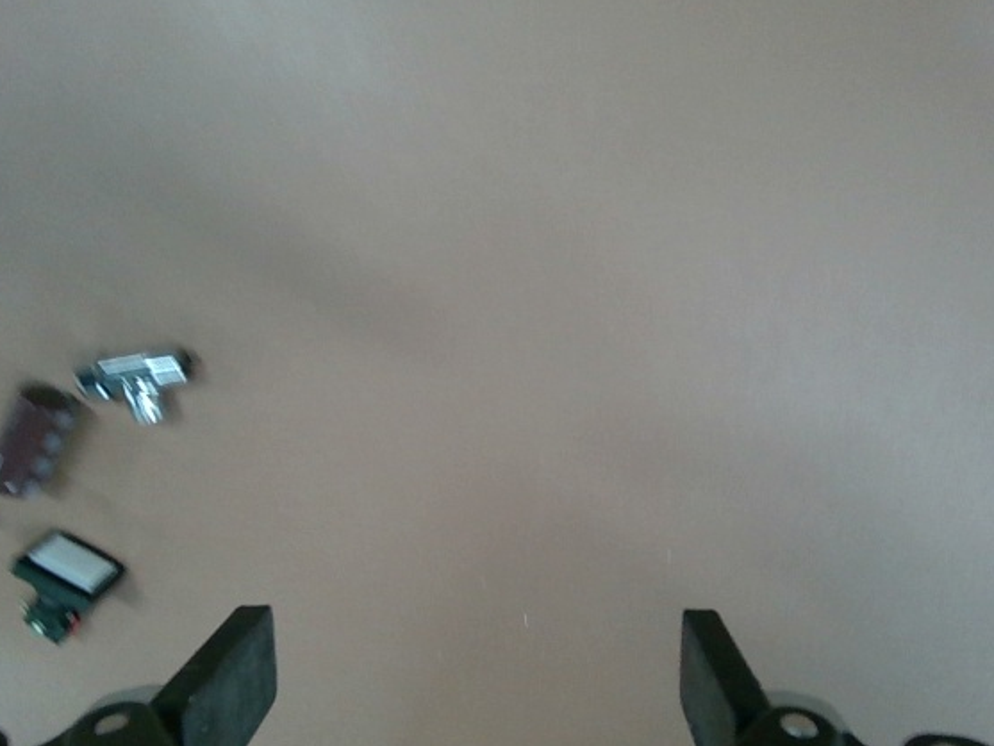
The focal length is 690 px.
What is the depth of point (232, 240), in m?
0.383
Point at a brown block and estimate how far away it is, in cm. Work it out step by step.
Location: (33, 441)
Opposite edges: (9, 495), (58, 387)
Apparent size = √((58 - 9)² + (495 - 387)²) = 119 px
Real size ≈ 6.6 cm
Depth = focal length · real size / apparent size = 690 · 6.6 / 119 = 38.3 cm
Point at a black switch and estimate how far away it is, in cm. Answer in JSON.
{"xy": [68, 575], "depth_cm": 39.9}
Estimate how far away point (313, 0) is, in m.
0.357
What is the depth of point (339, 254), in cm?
38.4
